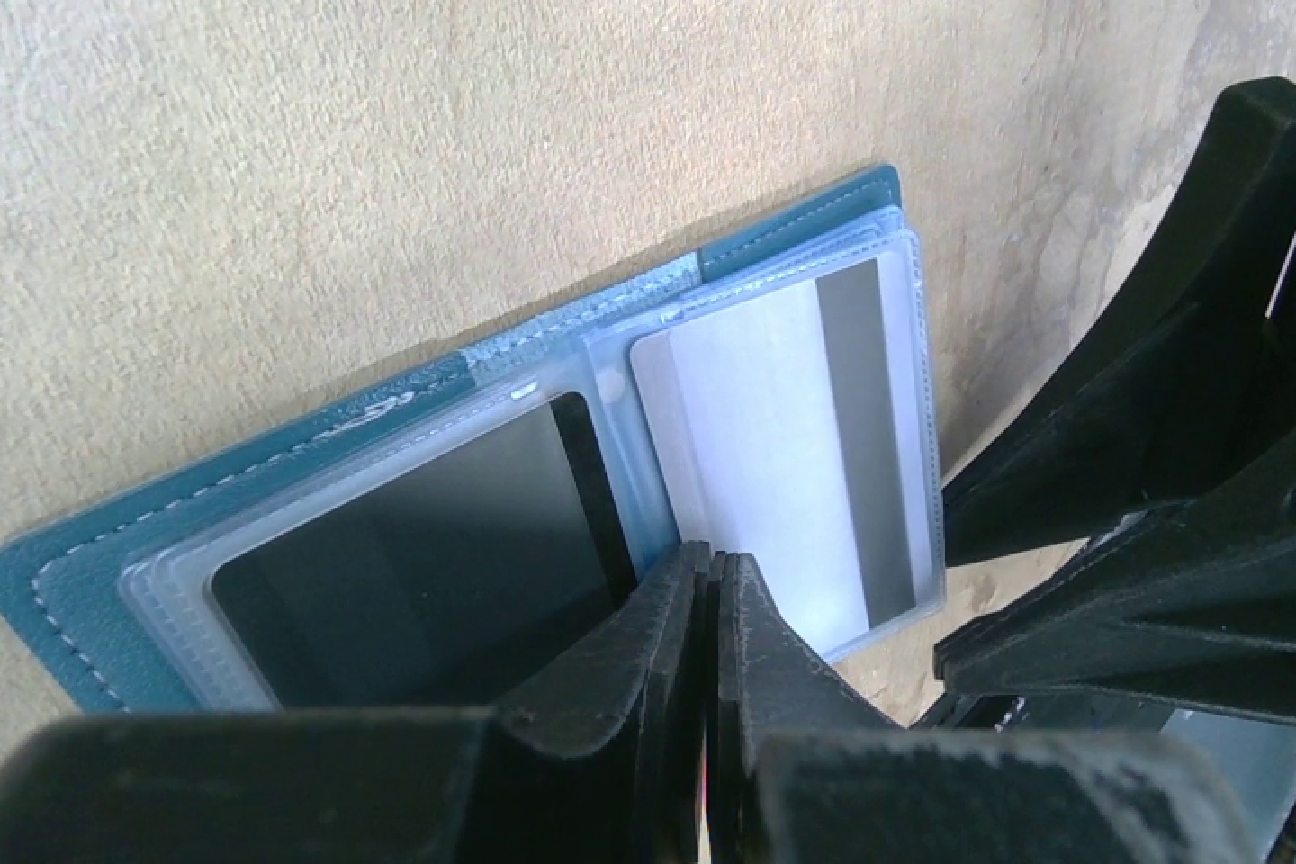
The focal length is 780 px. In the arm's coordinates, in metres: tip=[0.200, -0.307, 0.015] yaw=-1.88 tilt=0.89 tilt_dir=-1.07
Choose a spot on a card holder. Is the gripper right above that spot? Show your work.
Card holder: pixel (382, 557)
Going straight down, the gripper lands at: (694, 555)
Error right in the picture ≈ -0.057 m
Error up in the picture ≈ 0.015 m
Picture right, in the arm's axes = (cos(yaw), sin(yaw)) = (cos(-1.88), sin(-1.88)) = (-0.304, -0.953)
Picture up, in the arm's axes = (-sin(yaw), cos(yaw)) = (0.953, -0.304)
Move = error right × picture right + error up × picture up = -0.057 × (-0.304, -0.953) + 0.015 × (0.953, -0.304) = (0.032, 0.050) m
Goal = tip + move = (0.200, -0.307) + (0.032, 0.050) = (0.232, -0.257) m
Length of the move = √(0.032² + 0.050²) = 0.059 m
Lined up (within 0.02 m)? 0.059 ≥ 0.02, so no
